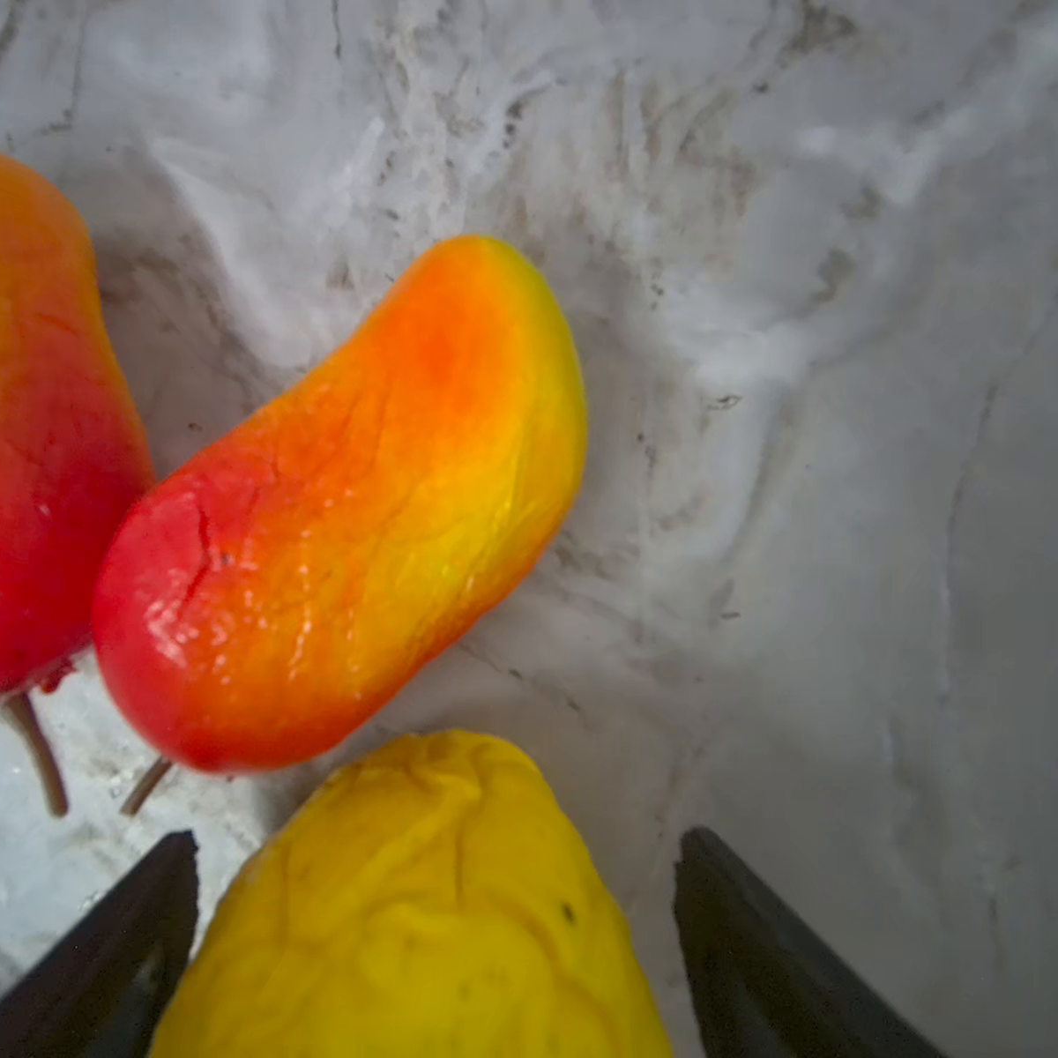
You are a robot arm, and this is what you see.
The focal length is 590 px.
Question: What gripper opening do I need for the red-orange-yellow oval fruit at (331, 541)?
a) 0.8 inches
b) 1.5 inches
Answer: b)

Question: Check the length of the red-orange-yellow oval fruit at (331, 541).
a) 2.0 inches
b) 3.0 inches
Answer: b)

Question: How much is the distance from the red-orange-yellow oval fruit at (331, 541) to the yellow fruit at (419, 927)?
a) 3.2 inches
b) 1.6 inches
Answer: b)

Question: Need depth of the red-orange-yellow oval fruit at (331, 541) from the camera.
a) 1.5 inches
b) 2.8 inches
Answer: b)

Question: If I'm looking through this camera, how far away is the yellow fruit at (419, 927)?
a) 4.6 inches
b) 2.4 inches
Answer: b)

